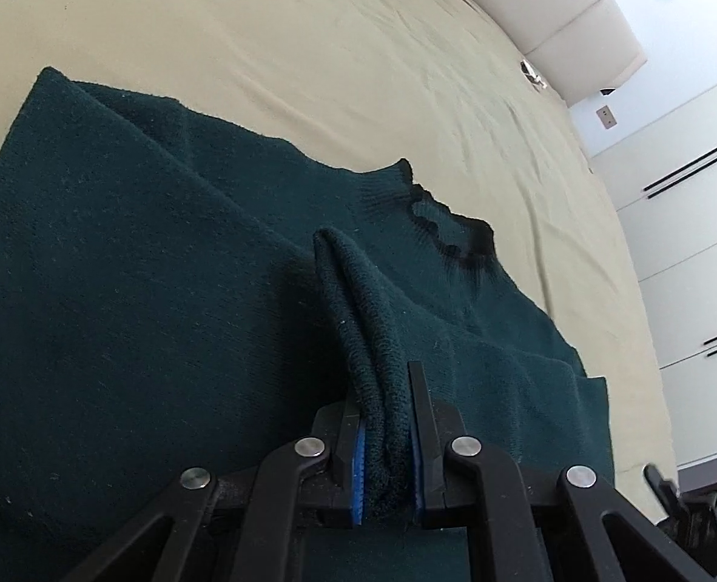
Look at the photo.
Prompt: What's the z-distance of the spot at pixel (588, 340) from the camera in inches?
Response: Approx. 17.2 in

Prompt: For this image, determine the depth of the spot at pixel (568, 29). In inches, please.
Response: Approx. 53.4 in

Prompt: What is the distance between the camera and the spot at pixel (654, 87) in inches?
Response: Approx. 66.2 in

